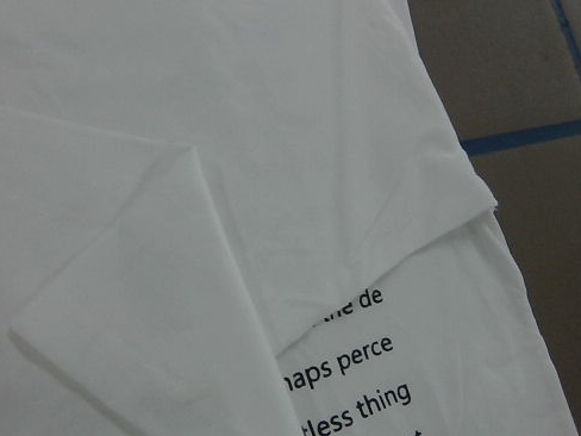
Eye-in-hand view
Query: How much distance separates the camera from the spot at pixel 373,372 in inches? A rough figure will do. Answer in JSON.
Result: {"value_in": 10}
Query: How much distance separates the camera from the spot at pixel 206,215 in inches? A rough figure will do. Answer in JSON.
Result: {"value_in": 9}
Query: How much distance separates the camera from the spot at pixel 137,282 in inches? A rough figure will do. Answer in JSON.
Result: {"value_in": 9}
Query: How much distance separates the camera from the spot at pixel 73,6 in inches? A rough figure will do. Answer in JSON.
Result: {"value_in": 9}
